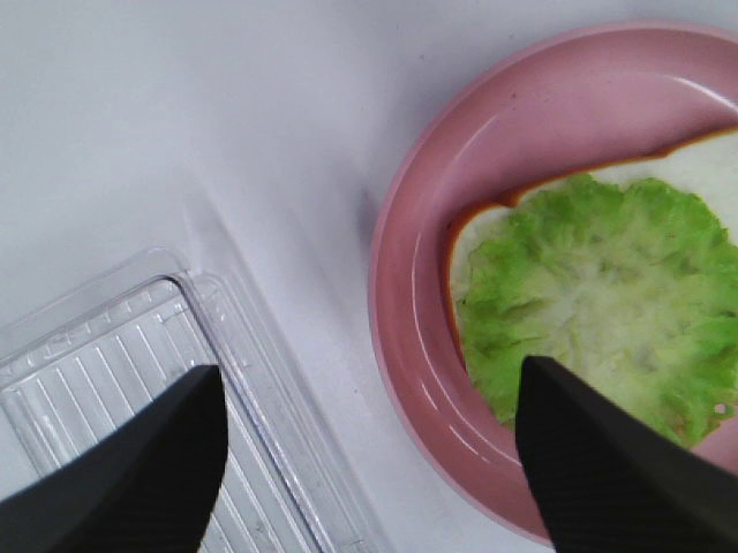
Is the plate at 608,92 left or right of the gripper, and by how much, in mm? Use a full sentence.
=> Laterally, the plate at 608,92 lies away from the gripper tips by 103 millimetres to the right.
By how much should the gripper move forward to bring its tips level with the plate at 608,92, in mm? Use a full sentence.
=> Projected onto the approach axis, the distance from the fingertips to the plate at 608,92 comes to 144 millimetres.
